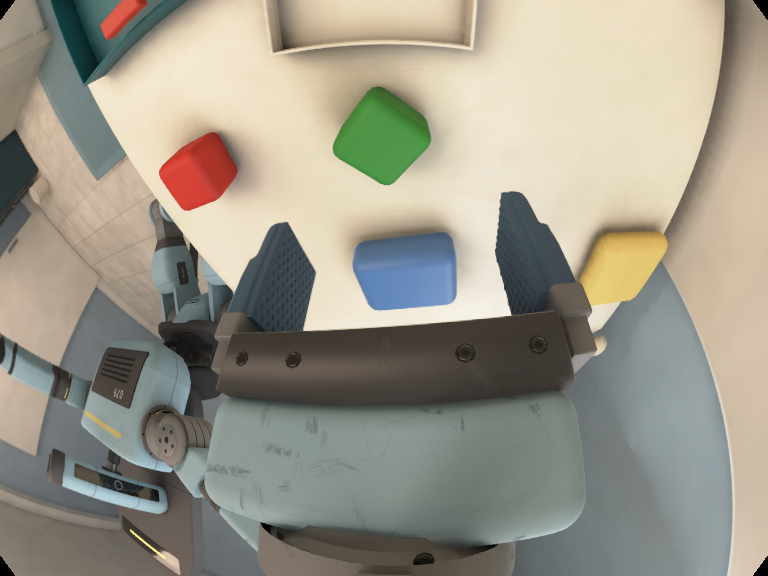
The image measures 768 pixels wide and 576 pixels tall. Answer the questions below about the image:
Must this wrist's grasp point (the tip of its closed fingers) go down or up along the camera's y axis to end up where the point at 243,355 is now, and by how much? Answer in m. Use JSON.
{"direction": "down", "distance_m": 0.044}

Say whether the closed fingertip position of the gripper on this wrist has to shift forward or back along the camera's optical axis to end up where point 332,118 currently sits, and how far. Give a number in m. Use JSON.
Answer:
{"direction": "forward", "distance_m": 0.090}

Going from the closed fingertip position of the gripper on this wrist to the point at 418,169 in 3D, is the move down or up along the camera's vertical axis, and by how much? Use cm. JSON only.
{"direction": "up", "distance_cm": 9.2}

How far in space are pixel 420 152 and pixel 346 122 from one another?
0.062m

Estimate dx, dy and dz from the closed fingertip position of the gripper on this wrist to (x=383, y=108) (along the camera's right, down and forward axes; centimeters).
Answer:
(-0.6, -9.8, 3.6)

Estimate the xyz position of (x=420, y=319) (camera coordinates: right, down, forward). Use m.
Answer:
(0.063, 0.054, 0.482)

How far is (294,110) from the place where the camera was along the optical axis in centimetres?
21.0

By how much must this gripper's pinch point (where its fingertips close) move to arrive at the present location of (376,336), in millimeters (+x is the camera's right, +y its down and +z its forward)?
(-8, 36, -60)

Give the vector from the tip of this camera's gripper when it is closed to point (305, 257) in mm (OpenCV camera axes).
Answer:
(-45, 9, 9)

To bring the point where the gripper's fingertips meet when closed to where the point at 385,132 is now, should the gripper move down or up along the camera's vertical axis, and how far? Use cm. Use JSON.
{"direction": "up", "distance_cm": 8.5}

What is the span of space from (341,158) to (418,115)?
72 millimetres

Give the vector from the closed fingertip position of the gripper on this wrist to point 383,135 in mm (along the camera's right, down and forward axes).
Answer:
(-6, -84, 51)

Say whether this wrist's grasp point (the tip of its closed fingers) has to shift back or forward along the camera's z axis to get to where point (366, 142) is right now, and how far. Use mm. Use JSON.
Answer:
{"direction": "forward", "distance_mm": 56}

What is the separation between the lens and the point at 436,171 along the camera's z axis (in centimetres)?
26.0

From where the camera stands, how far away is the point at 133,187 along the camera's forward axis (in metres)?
1.216

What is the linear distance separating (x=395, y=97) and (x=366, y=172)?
0.068m

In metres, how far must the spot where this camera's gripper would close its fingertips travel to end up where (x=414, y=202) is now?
0.179

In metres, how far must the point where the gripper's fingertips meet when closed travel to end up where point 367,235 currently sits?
0.210

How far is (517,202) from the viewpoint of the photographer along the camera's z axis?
0.323 feet

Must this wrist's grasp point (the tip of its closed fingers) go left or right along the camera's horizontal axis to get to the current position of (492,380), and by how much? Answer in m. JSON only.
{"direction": "right", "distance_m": 0.018}
